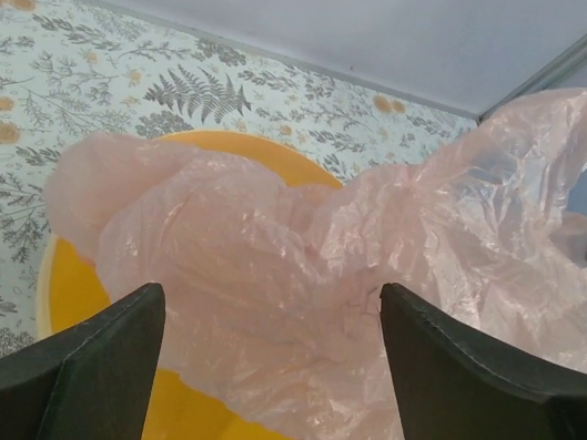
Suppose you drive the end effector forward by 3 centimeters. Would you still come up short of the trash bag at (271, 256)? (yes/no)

no

